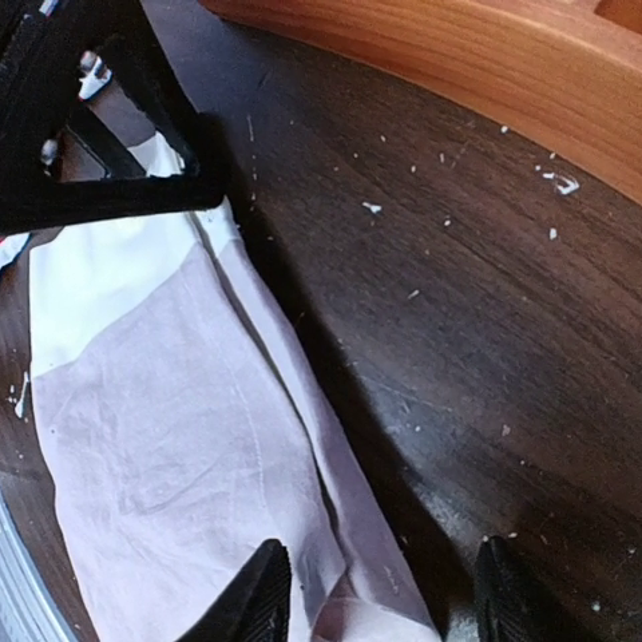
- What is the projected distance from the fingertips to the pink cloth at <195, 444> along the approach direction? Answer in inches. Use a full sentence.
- The gripper's remaining advance to be level with the pink cloth at <195, 444> is 1.8 inches.
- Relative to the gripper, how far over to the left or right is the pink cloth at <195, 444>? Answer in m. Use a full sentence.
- With respect to the gripper tips, the lateral displacement of the pink cloth at <195, 444> is 0.060 meters left.
